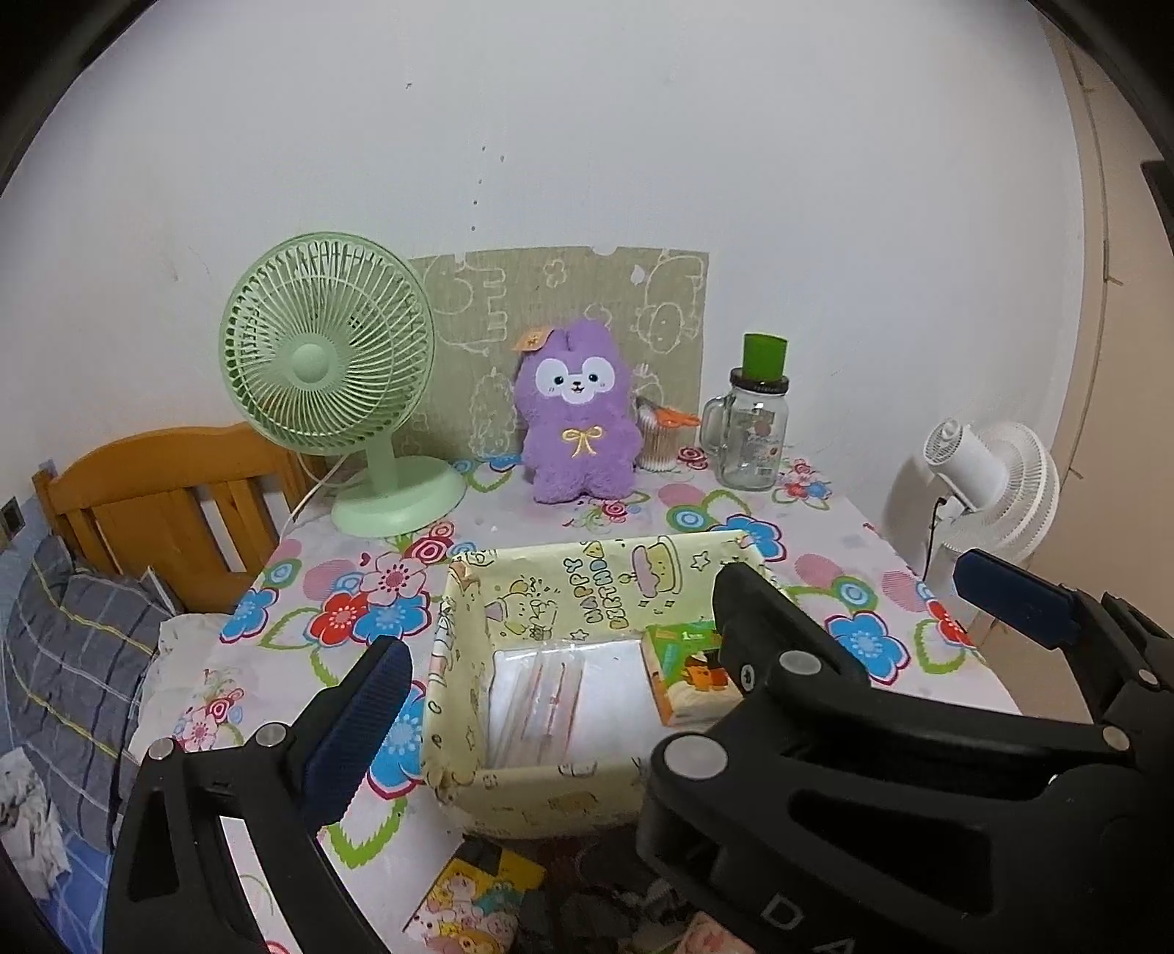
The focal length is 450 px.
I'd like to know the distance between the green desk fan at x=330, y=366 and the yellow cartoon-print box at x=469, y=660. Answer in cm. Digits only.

26.5

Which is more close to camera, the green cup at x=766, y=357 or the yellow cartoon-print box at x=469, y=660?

yellow cartoon-print box

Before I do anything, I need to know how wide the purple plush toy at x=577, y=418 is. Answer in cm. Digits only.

12.9

